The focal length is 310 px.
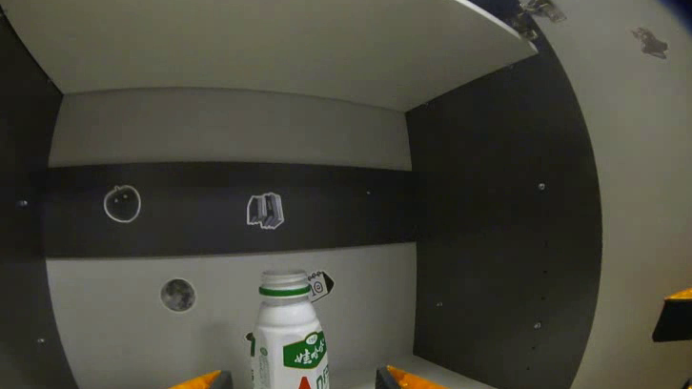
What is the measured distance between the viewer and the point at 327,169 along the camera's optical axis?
15.24 inches

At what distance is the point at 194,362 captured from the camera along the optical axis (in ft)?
0.879

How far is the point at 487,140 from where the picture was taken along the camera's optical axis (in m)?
0.337

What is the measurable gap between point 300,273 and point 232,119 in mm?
239

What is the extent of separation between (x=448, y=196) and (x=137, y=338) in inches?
17.06

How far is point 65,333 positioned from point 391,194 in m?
0.476

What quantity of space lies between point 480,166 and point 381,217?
0.510ft

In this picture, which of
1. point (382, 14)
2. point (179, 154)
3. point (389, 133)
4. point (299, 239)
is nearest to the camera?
point (382, 14)

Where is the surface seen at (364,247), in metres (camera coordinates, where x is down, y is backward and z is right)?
(0.079, -0.396, 0.025)

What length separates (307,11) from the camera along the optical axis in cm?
21.9

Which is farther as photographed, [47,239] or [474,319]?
[474,319]

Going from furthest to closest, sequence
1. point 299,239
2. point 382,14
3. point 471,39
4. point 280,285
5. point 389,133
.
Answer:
point 389,133
point 299,239
point 471,39
point 382,14
point 280,285

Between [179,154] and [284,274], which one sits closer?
[284,274]

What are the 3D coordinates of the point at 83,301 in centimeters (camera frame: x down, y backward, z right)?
(12.5, -22.0, -28.5)

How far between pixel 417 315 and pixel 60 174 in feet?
1.753

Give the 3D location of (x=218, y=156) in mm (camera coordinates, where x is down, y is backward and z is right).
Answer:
(-52, -325, -143)

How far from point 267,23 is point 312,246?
0.282 m

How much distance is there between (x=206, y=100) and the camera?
0.331 m

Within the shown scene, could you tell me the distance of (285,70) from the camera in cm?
32.1

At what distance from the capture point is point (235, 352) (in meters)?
0.294

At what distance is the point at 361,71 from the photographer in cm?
33.8

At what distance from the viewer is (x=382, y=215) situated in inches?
16.40

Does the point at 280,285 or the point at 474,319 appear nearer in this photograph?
the point at 280,285
